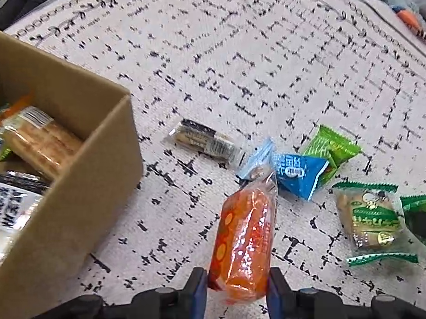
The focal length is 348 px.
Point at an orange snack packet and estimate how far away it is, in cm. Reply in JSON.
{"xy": [243, 241], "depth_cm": 14.3}
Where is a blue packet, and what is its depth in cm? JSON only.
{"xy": [295, 173], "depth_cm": 26.3}
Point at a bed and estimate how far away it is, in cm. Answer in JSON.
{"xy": [287, 37], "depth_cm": 39.2}
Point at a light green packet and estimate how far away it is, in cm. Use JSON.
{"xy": [334, 150], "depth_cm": 28.6}
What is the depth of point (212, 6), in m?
0.383
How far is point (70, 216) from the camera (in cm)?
16.5
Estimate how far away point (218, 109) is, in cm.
31.1
